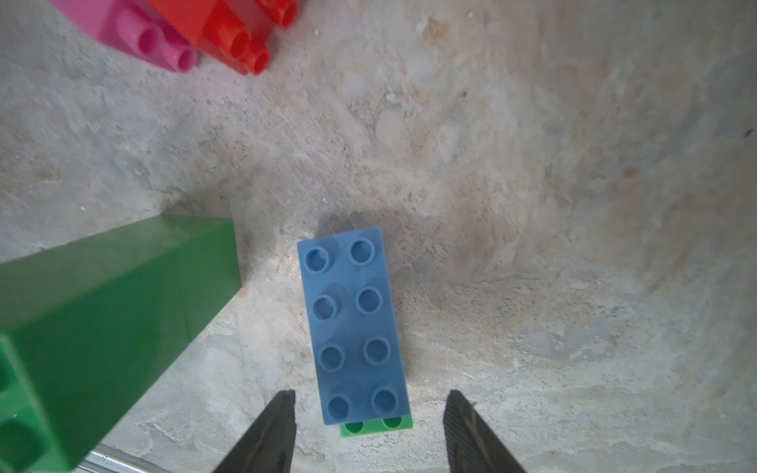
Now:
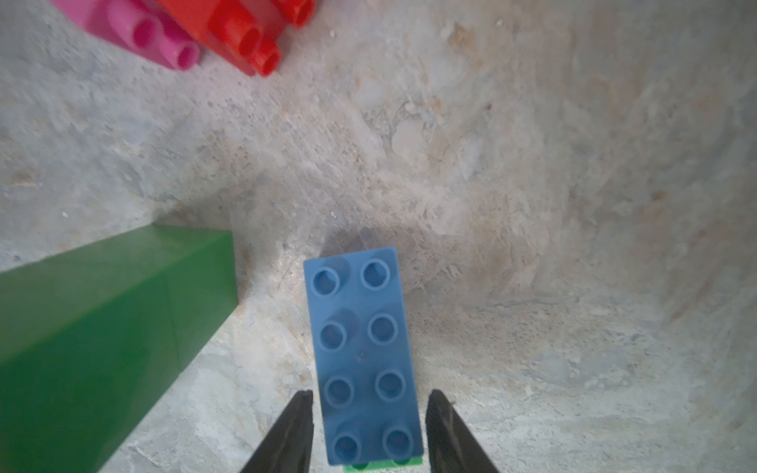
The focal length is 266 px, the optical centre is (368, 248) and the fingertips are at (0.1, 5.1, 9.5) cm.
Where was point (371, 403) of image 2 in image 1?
[360, 367]
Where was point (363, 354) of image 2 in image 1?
[353, 324]
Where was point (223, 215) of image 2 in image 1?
[224, 204]
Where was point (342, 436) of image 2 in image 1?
[334, 396]
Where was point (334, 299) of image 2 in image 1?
[325, 275]
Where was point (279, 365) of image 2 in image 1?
[281, 344]
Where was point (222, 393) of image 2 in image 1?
[230, 371]
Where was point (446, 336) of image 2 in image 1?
[434, 312]
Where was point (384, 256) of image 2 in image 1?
[370, 235]
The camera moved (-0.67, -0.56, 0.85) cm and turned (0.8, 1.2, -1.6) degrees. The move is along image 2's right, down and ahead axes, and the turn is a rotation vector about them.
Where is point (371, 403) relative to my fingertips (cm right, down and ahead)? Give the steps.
Same point in image 1: (360, 367)
Lens distortion: small
Corrected for the turn = (360, 367) rotated by (-0.8, -1.2, 1.6) degrees = (351, 371)
Disparity in y = 371 - 403 = -32 px
Pixels from centre = 371 - 248 = 123 px
Depth = (focal length * move down - pixels from centre * move ahead) / disparity = (266 * (-0.56) - 123 * 0.85) / (-32) = (-148.96 - 104.55) / (-32) = -253.51 / (-32) = 7.9 cm
Right of the camera ≈ 0.1 cm
Down from the camera ≈ 4.3 cm
From the fingertips = (right, down, depth) - fingertips = (0.1, 4.3, 7.9) - (0.1, 5.1, 9.5) = (0.0, -0.8, -1.6) cm
Is that point where the fingertips would close? maybe
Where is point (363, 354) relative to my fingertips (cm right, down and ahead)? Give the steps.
Same point in image 1: (353, 324)
Lens distortion: small
Corrected for the turn = (353, 324) rotated by (-0.8, -1.2, 1.6) degrees = (345, 328)
Disparity in y = 328 - 354 = -26 px
Pixels from centre = 328 - 248 = 80 px
Depth = (focal length * move down - pixels from centre * move ahead) / disparity = (266 * (-0.56) - 80 * 0.85) / (-26) = (-148.96 - 68) / (-26) = -216.96 / (-26) = 8.3 cm
Right of the camera ≈ -0.1 cm
Down from the camera ≈ 3.1 cm
From the fingertips = (right, down, depth) - fingertips = (-0.1, 3.1, 8.3) - (0.1, 5.1, 9.5) = (-0.2, -2.0, -1.2) cm
Is that point where the fingertips would close? no
